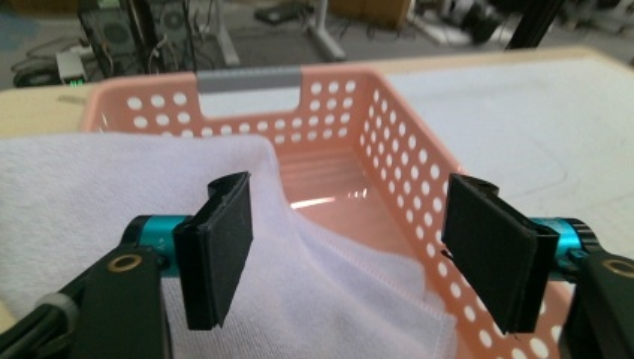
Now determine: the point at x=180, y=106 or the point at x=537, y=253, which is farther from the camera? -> point at x=180, y=106
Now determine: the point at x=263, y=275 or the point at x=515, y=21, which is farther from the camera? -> point at x=515, y=21
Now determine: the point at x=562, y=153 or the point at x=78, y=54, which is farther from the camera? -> point at x=78, y=54
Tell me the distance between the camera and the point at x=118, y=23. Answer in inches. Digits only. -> 48.5
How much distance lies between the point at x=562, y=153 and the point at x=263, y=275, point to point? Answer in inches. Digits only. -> 14.3
